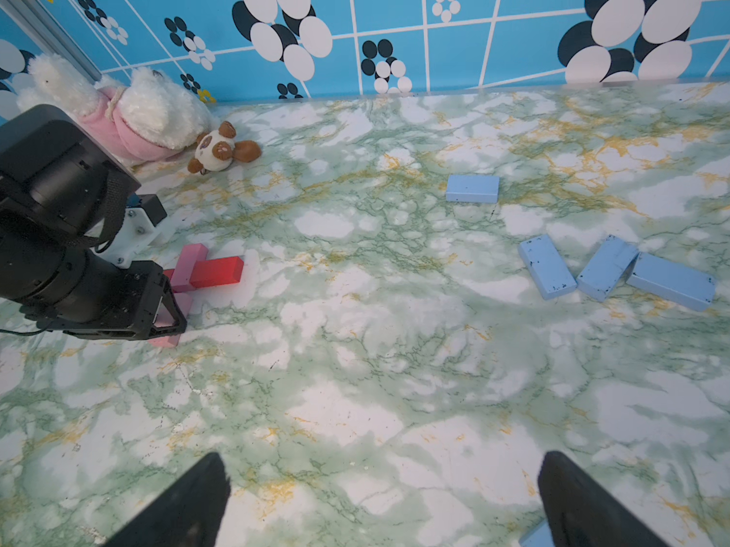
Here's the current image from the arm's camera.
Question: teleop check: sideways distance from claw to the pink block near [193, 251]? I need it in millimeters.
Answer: My estimate is 245 mm left.

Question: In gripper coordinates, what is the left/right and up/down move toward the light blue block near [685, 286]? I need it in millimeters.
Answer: You'd move 274 mm right and 43 mm down.

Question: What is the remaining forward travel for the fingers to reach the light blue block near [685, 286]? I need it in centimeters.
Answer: Approximately 19.9 cm.

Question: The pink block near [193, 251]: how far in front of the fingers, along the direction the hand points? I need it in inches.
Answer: That'd be 13.4 in.

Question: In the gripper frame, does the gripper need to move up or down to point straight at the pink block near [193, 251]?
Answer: Move down.

